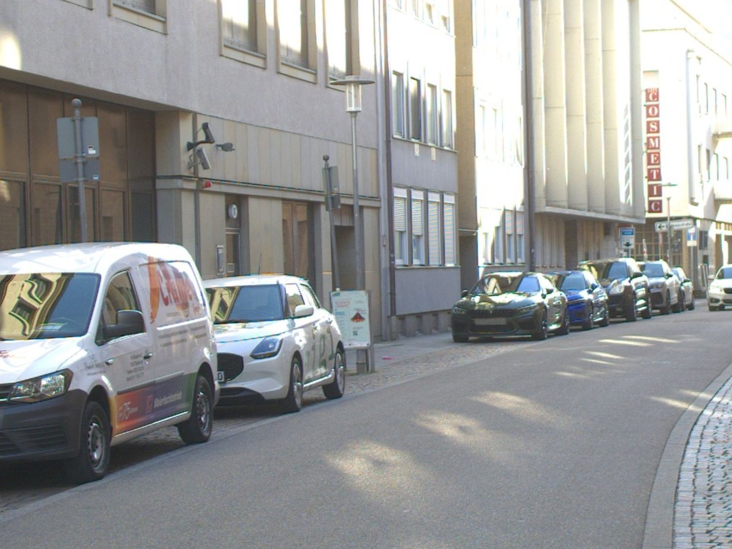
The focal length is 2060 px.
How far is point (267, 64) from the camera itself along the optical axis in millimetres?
33694

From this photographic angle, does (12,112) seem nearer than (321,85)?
Yes

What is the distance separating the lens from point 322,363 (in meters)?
22.2

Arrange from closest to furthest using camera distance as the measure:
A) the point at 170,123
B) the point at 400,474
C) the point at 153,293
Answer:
the point at 400,474, the point at 153,293, the point at 170,123

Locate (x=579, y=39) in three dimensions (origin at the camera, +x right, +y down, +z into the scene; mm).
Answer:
(6378, -6956, 61688)

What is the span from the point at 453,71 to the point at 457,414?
26954mm

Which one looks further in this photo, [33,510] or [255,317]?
[255,317]

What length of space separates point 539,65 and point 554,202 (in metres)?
3.86

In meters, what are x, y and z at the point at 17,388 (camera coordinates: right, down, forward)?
(-2.50, 0.81, 14.73)

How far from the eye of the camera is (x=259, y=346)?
21.3 metres

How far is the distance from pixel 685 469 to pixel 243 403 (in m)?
7.16

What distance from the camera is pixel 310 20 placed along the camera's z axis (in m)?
36.4

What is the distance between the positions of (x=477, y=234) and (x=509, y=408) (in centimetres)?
2823

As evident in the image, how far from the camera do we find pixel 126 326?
16.0 m

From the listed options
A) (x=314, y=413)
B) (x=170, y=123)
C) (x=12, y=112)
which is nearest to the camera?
(x=314, y=413)

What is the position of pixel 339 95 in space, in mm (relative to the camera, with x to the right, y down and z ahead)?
(-485, -3256, 37686)

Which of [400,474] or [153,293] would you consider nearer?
[400,474]

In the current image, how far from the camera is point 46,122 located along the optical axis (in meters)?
25.6

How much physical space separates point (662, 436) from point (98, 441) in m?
5.33

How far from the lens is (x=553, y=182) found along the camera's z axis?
58185mm

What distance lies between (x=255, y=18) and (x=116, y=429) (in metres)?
18.9

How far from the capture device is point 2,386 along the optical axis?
1479 cm

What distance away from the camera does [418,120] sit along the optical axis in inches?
1726
